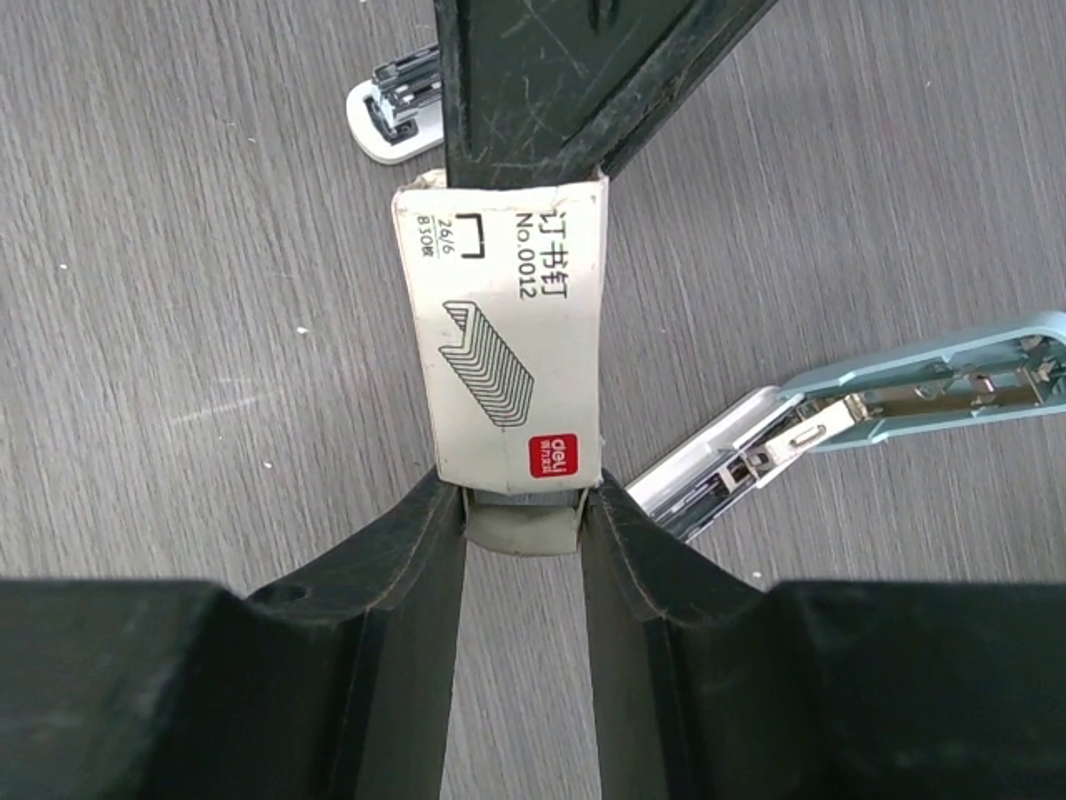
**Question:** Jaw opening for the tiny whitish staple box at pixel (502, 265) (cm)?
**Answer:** 2.9

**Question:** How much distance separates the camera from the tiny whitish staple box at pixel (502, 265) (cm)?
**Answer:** 9.7

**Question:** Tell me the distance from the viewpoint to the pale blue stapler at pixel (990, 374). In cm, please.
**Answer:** 19.9

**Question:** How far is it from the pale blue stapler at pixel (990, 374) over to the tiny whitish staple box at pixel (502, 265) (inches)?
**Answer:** 7.0

